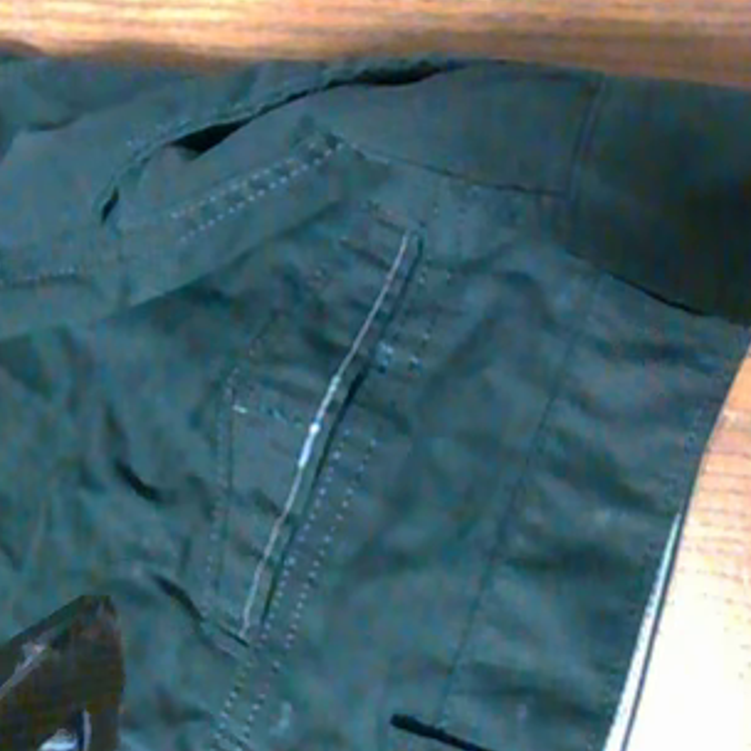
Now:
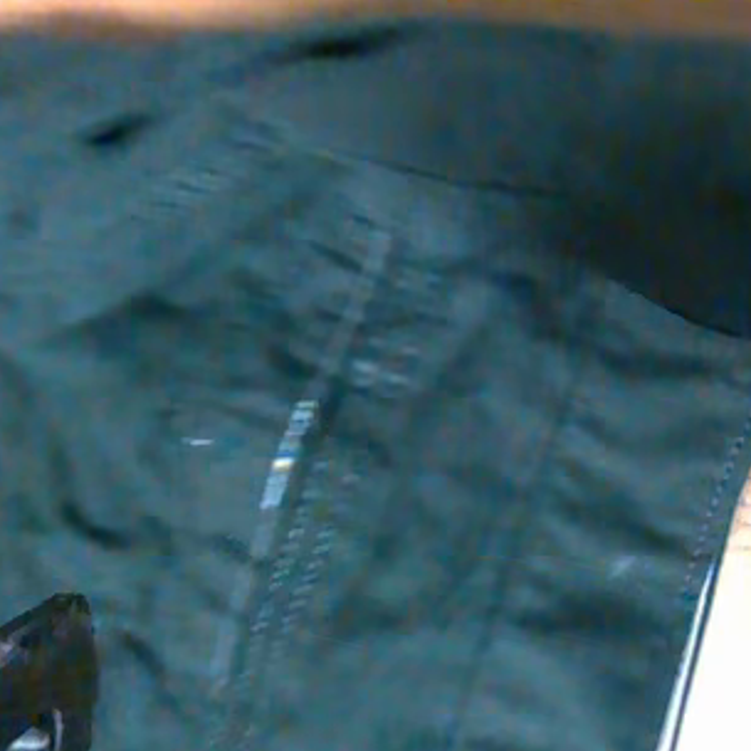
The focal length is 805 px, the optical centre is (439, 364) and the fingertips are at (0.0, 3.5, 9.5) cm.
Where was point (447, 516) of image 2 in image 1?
[455, 475]
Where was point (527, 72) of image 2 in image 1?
[541, 100]
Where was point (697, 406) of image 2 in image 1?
[666, 384]
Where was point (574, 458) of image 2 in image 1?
[564, 427]
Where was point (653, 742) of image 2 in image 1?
[626, 664]
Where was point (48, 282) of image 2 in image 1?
[125, 267]
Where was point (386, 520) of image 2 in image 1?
[402, 478]
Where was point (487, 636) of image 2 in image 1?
[488, 576]
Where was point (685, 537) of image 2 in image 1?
[655, 495]
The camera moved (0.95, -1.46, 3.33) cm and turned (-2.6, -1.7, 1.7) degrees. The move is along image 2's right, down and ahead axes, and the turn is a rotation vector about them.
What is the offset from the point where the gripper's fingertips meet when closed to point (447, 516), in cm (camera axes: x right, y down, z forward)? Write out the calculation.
Same point in image 1: (455, 475)
Lens distortion: small
With the camera's turn undone = (455, 475) rotated by (2.6, 1.7, -1.7) degrees = (482, 437)
Shift in y = 437 - 516 = -79 px
Pixels from centre = 437 - 364 = 73 px
Depth = (focal length · move down - pixels from centre · move ahead) / shift = (805 · (-1.46) - 73 · 3.33) / (-79) = (-1175.3 - 243.09) / (-79) = -1418.39 / (-79) = 18.0 cm
Right of the camera = (x - centre x) · depth / focal length = (447 - 439) · 18.0 / 805 = 0.2 cm
Down from the camera = (y - centre y) · depth / focal length = (516 - 364) · 18.0 / 805 = 3.4 cm
Offset = (right, down, depth) - fingertips = (0.2, 3.4, 18.0) - (0.0, 3.5, 9.5) = (0.2, -0.1, 8.5) cm
Is that point where the fingertips would close? no
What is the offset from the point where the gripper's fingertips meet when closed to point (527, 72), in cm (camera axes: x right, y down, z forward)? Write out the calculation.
Same point in image 1: (541, 100)
Lens distortion: small
With the camera's turn undone = (541, 100) rotated by (2.6, 1.7, -1.7) degrees = (559, 54)
Shift in x = 559 - 527 = 32 px
Pixels from centre = 559 - 439 = 120 px
Depth = (focal length · move right - pixels from centre · move ahead) / shift = (805 · 0.95 - 120 · 3.33) / 32 = (764.75 - 399.6) / 32 = 365.15 / 32 = 11.4 cm
Right of the camera = (x - centre x) · depth / focal length = (527 - 439) · 11.4 / 805 = 1.2 cm
Down from the camera = (y - centre y) · depth / focal length = (72 - 364) · 11.4 / 805 = -4.1 cm
Offset = (right, down, depth) - fingertips = (1.2, -4.1, 11.4) - (0.0, 3.5, 9.5) = (1.2, -7.6, 1.9) cm
Is that point where the fingertips would close? no
